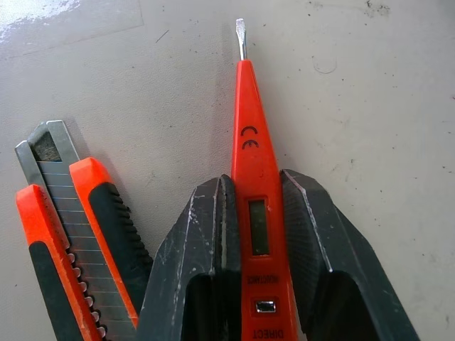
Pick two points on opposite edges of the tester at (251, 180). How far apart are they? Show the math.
Real size: about 1.5 cm
Endpoints: (233, 182), (280, 179)
Apparent size = sqrt((280 - 233)^2 + (182 - 179)^2) = 47 px
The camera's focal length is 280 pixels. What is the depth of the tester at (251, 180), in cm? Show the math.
Distance from the camera = focal length * real size / apparent size = 280 * 1.5 / 47 = 8.9 cm
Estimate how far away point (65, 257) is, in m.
0.089
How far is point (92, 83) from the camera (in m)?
0.109
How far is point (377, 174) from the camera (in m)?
0.100
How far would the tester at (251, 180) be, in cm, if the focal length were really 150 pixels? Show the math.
Distance from the camera = focal length * real size / apparent size = 150 * 1.5 / 47 = 4.8 cm
